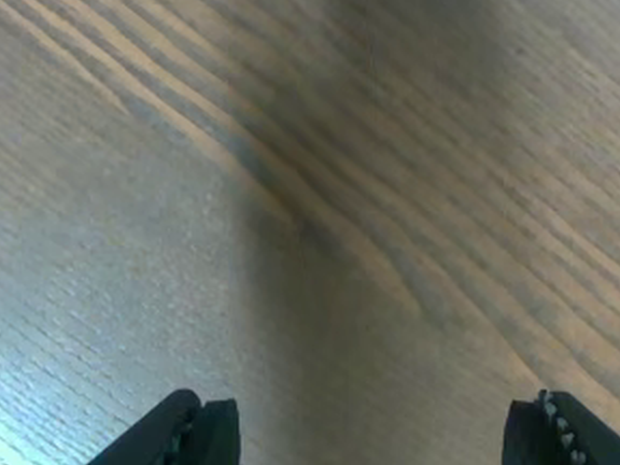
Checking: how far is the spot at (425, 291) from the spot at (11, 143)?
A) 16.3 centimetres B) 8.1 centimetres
A
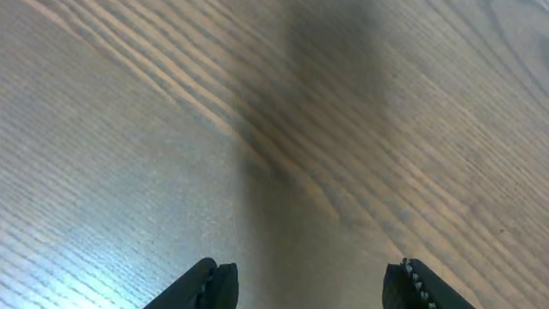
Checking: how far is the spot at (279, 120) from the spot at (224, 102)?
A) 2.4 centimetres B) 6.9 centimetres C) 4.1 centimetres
C
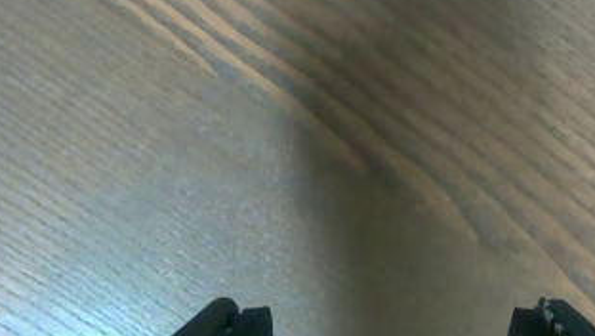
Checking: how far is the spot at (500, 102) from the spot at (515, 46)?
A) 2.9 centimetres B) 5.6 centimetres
A
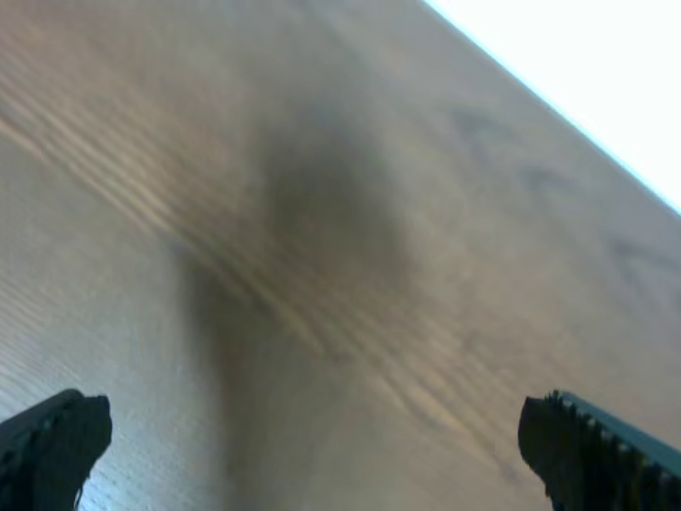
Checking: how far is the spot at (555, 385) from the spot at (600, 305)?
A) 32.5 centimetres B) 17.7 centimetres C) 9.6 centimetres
C
